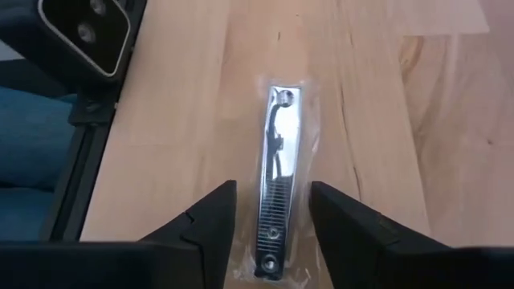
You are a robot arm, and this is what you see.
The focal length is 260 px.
Query: What is the distance between the camera and the metal nail clipper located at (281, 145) in millimetres? Just the number.
Result: 111
Query: Shift needed to aim at the metal nail clipper, excluding any forward motion in millimetres? Just the number. Use signs: + is left and up.
Result: [+0, +17]
